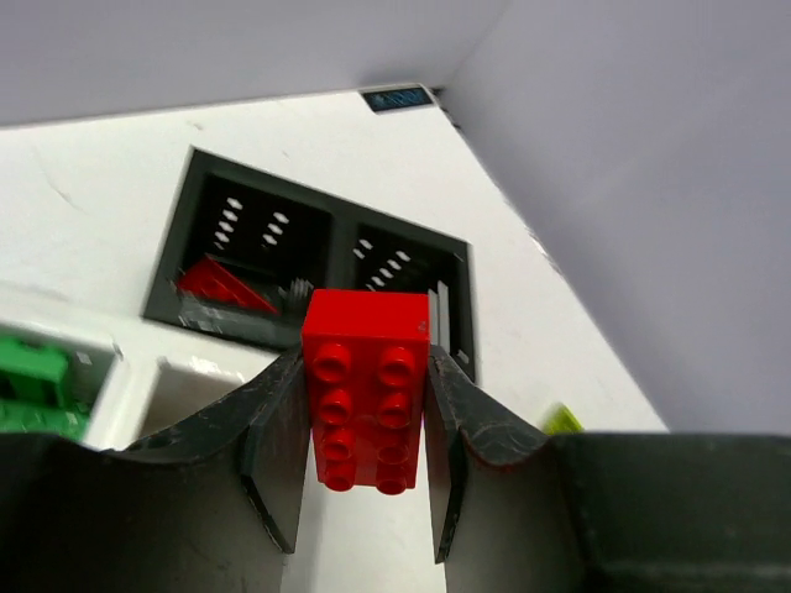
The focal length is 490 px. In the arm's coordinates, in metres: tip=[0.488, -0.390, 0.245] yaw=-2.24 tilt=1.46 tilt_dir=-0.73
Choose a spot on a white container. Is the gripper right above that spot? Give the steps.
White container: at (139, 386)
Where the gripper would land: (368, 355)
Error right in the image ≈ -0.062 m
Error up in the image ≈ 0.012 m (measured parallel to the ground, though from here the point appears below the landing spot)
Image right, in the arm's axes = (cos(yaw), sin(yaw)) = (cos(-2.24), sin(-2.24)) = (-0.620, -0.784)
Image up, in the arm's axes = (-sin(yaw), cos(yaw)) = (0.784, -0.620)
Move = error right × image right + error up × image up = -0.062 × (-0.620, -0.784) + 0.012 × (0.784, -0.620) = (0.048, 0.041) m
New position = tip + move = (0.488, -0.390) + (0.048, 0.041) = (0.536, -0.349) m
Distance to move = √(0.048² + 0.041²) = 0.063 m
Lined up (within 0.02 m)? 0.063 ≥ 0.02, so no
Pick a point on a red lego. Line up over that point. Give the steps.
Red lego: at (365, 383)
Where the gripper would land: (368, 355)
Error right in the image ≈ -0.008 m
Error up in the image ≈ -0.016 m
Image right, in the arm's axes = (cos(yaw), sin(yaw)) = (cos(-2.24), sin(-2.24)) = (-0.620, -0.784)
Image up, in the arm's axes = (-sin(yaw), cos(yaw)) = (0.784, -0.620)
Move = error right × image right + error up × image up = -0.008 × (-0.620, -0.784) + (-0.016) × (0.784, -0.620) = (-0.008, 0.016) m
New position = tip + move = (0.488, -0.390) + (-0.008, 0.016) = (0.480, -0.374) m
Distance to move = √((-0.008)² + 0.016²) = 0.018 m
Lined up before the move (within 0.02 m)? 0.018 < 0.02, so yes
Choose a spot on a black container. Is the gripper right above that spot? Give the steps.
Black container: at (331, 222)
Where the gripper would land: (368, 355)
Error right in the image ≈ 0.016 m (measured parallel to the ground, though from here the point appears left of the landing spot)
Error up in the image ≈ 0.131 m
Image right, in the arm's axes = (cos(yaw), sin(yaw)) = (cos(-2.24), sin(-2.24)) = (-0.620, -0.784)
Image up, in the arm's axes = (-sin(yaw), cos(yaw)) = (0.784, -0.620)
Move = error right × image right + error up × image up = 0.016 × (-0.620, -0.784) + 0.131 × (0.784, -0.620) = (0.093, -0.094) m
New position = tip + move = (0.488, -0.390) + (0.093, -0.094) = (0.581, -0.484) m
Distance to move = √(0.093² + (-0.094)²) = 0.132 m
Lined up (within 0.02 m)? 0.132 ≥ 0.02, so no
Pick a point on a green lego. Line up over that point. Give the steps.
Green lego: at (30, 386)
Where the gripper would land: (368, 355)
Error right in the image ≈ -0.106 m
Error up in the image ≈ 0.017 m (measured parallel to the ground, though from here the point appears below the landing spot)
Image right, in the arm's axes = (cos(yaw), sin(yaw)) = (cos(-2.24), sin(-2.24)) = (-0.620, -0.784)
Image up, in the arm's axes = (-sin(yaw), cos(yaw)) = (0.784, -0.620)
Move = error right × image right + error up × image up = -0.106 × (-0.620, -0.784) + 0.017 × (0.784, -0.620) = (0.079, 0.073) m
New position = tip + move = (0.488, -0.390) + (0.079, 0.073) = (0.567, -0.317) m
Distance to move = √(0.079² + 0.073²) = 0.108 m
Lined up before the move (within 0.02 m)? 0.108 ≥ 0.02, so no
